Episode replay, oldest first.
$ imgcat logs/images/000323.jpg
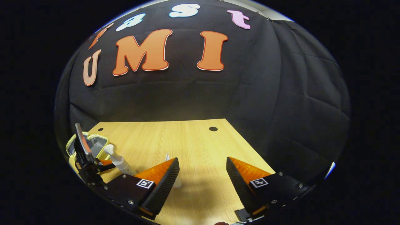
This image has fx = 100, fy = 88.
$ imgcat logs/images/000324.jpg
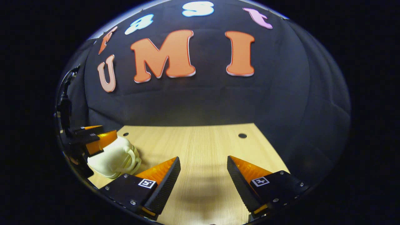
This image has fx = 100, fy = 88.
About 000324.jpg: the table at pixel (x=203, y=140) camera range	21.1 in.
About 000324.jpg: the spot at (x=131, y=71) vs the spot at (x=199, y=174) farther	The spot at (x=131, y=71).
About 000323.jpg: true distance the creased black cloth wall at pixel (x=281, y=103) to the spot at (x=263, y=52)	16.8 in.
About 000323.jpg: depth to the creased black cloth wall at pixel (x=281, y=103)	20.5 in.
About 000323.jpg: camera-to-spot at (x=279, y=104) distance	21.2 in.
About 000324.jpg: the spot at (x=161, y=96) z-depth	21.3 in.
